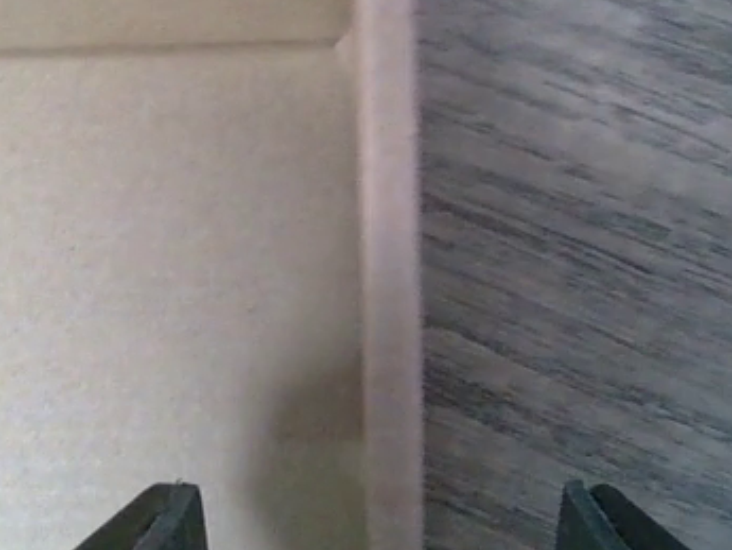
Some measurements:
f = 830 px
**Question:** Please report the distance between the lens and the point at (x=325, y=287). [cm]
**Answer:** 10.9 cm

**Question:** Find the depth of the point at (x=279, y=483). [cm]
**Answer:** 11.1 cm

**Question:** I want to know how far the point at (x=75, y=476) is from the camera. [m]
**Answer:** 0.111 m

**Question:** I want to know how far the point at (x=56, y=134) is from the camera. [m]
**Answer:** 0.110 m

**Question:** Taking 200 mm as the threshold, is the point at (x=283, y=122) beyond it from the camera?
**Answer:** No

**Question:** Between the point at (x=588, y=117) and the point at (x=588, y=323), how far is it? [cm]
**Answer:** 2.7 cm

